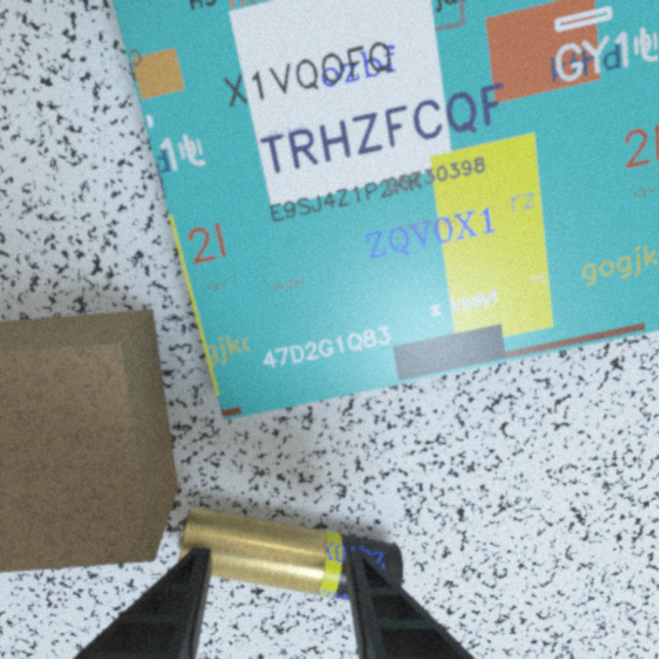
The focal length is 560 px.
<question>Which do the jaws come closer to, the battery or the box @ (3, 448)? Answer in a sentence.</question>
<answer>Of the battery and the box, the manipulator's fingertips sit nearer to the battery.</answer>
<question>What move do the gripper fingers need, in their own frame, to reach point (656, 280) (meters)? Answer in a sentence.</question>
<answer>Your fingertips get to point (656, 280) if you move the hand 0.095 metres to the right, 0.074 metres up and 0.012 metres forward.</answer>
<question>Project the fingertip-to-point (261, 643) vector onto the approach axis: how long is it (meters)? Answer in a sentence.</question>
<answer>Along where the gripper points, the separation between its tips and point (261, 643) is 0.025 metres.</answer>
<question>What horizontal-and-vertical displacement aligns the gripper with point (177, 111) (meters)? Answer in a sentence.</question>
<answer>To aim the arm at point (177, 111), jog it 0.024 metres to the left and 0.114 metres up.</answer>
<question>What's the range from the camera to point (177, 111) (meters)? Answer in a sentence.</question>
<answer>From where the picture was taken, point (177, 111) is about 0.129 metres away.</answer>
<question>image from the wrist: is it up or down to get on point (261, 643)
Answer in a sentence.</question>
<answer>To line up on point (261, 643), the camera view shows the gripper should go down.</answer>
